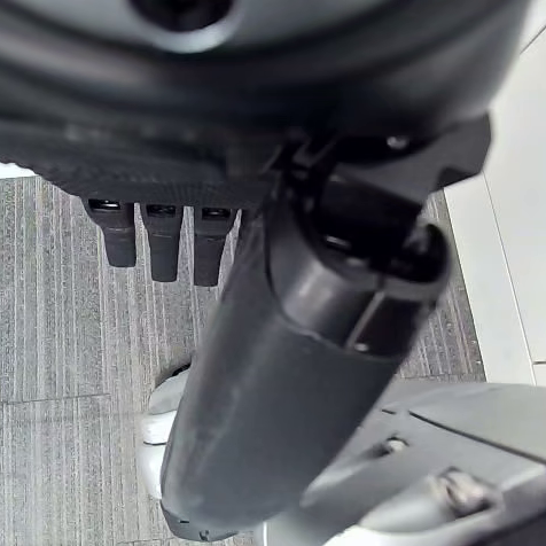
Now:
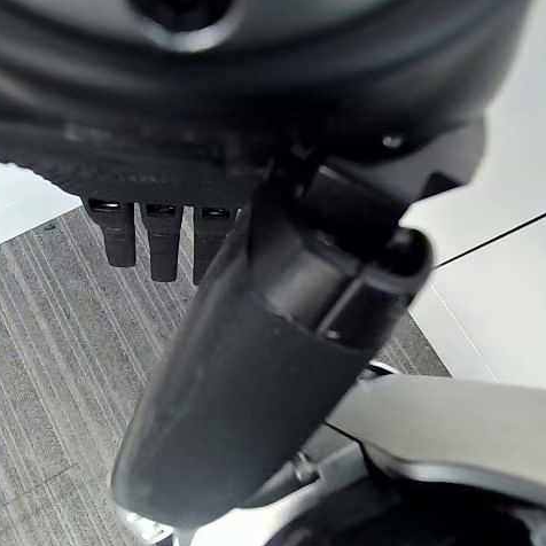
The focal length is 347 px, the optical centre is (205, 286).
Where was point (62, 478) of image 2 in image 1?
[92, 401]
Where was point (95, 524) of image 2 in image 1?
[104, 456]
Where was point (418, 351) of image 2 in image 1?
hidden
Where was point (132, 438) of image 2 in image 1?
moved
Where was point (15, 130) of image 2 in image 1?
on the gripper
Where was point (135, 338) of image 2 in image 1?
[206, 305]
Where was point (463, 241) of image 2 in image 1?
out of view
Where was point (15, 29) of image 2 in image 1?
on the gripper
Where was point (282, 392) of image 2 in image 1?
on the gripper
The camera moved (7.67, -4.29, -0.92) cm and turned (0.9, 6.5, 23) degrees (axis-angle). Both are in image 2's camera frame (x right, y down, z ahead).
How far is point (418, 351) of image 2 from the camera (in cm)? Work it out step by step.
Same point in image 1: hidden, so can't triangulate
Estimated depth ≈ 63.1 cm
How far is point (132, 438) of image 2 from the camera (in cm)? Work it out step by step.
Same point in image 1: it moved, so can't triangulate
Estimated depth ≈ 9.2 cm
